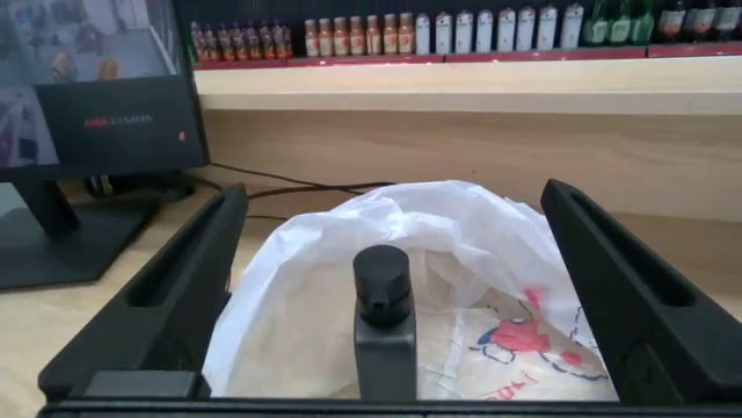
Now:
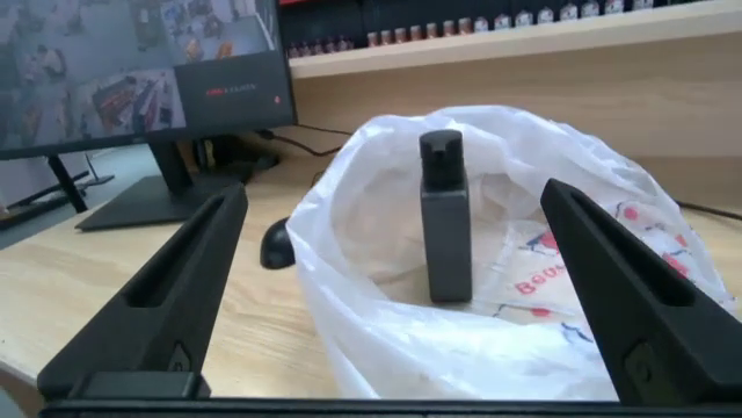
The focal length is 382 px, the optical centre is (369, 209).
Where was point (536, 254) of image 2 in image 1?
[488, 361]
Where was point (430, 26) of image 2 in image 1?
[371, 18]
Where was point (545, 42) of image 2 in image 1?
[500, 100]
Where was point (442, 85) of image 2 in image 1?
[383, 121]
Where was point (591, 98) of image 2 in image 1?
[542, 148]
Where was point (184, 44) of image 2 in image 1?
[49, 58]
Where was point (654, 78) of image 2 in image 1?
[606, 134]
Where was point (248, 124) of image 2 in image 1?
[145, 164]
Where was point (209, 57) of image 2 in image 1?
[86, 77]
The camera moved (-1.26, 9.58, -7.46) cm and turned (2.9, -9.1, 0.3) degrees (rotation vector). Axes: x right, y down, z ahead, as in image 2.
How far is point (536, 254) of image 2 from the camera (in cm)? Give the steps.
In image 1: (488, 361)
Lens distortion: small
With the camera's turn undone = (488, 361) rotated by (-2.9, 9.1, -0.3) degrees = (563, 394)
Disparity in y = 394 - 254 = 140 px
Pixels from centre = 394 - 209 = 185 px
Depth = (focal length × move down - pixels from centre × move ahead) / disparity = (382 × 9.58 - 185 × (-7.46)) / 140 = (3659.56 - (-1380.1)) / 140 = 5039.66 / 140 = 36.0 cm
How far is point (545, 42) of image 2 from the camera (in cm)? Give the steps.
In image 1: (500, 100)
Lens distortion: small
With the camera's turn undone = (500, 100) rotated by (-2.9, 9.1, -0.3) degrees = (569, 113)
Disparity in y = 113 - 42 = 71 px
Pixels from centre = 113 - 209 = -96 px
Depth = (focal length × move down - pixels from centre × move ahead) / disparity = (382 × 9.58 - (-96) × (-7.46)) / 71 = (3659.56 - 716.16) / 71 = 2943.4 / 71 = 41.5 cm
